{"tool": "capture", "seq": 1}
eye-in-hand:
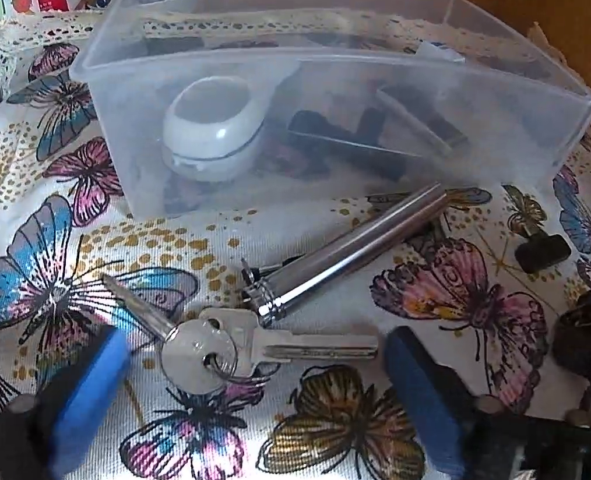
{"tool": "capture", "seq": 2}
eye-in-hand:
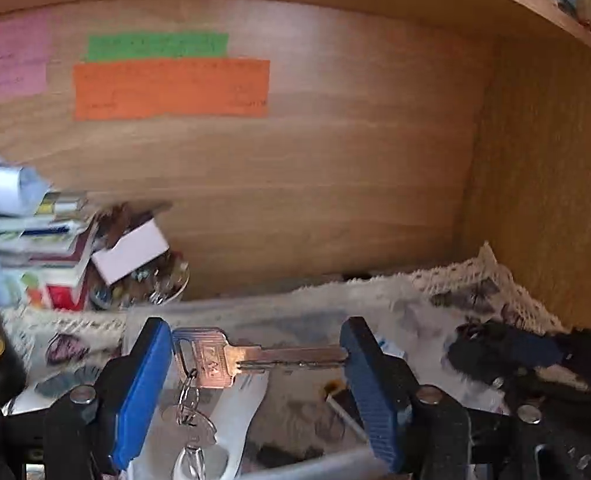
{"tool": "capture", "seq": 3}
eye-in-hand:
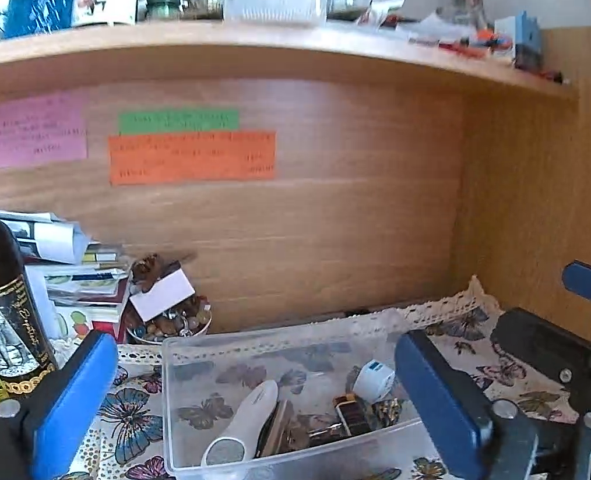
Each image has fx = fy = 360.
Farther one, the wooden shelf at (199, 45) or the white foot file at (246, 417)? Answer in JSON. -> {"result": "white foot file"}
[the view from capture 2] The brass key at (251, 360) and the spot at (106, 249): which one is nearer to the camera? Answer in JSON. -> {"result": "brass key at (251, 360)"}
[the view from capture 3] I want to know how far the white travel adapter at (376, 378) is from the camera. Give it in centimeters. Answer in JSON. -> {"result_cm": 33.8}
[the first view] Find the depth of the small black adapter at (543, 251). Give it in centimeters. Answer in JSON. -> {"result_cm": 15.9}
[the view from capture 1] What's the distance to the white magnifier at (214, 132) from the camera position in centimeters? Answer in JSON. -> {"result_cm": 11.4}
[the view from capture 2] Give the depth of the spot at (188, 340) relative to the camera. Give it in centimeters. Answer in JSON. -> {"result_cm": 11.4}
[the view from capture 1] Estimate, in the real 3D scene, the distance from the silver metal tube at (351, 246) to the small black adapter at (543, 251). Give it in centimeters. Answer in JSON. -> {"result_cm": 11.4}
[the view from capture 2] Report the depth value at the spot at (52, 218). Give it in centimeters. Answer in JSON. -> {"result_cm": 25.9}
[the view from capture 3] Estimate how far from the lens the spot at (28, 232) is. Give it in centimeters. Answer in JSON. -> {"result_cm": 26.7}
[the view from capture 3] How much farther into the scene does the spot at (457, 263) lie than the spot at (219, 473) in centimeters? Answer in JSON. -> {"result_cm": 36.5}
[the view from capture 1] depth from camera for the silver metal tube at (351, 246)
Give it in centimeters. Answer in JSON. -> {"result_cm": 13.7}
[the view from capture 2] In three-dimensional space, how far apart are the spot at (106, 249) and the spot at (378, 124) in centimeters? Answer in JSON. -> {"result_cm": 33.5}
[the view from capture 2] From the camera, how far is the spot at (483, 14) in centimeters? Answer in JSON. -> {"result_cm": 23.1}
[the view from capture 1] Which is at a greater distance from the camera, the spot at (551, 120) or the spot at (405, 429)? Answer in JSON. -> {"result": "spot at (551, 120)"}
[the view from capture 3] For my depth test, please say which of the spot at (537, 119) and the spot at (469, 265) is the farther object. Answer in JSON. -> {"result": "spot at (469, 265)"}
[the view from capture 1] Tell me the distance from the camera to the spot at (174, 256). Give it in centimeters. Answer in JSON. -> {"result_cm": 13.0}
